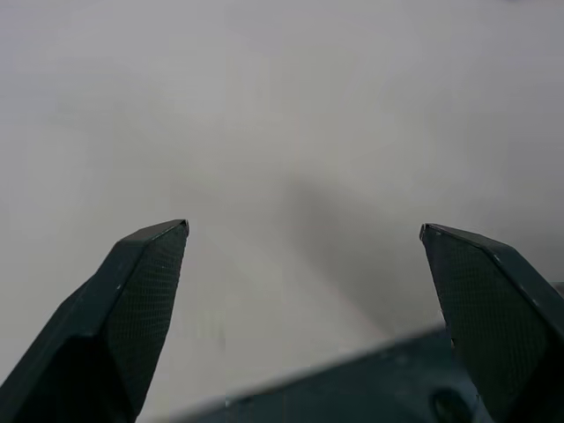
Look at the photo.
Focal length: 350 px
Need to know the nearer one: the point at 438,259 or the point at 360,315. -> The point at 438,259 is the nearer one.
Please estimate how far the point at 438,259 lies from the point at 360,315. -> I get 4.6 cm.
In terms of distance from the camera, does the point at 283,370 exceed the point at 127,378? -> Yes
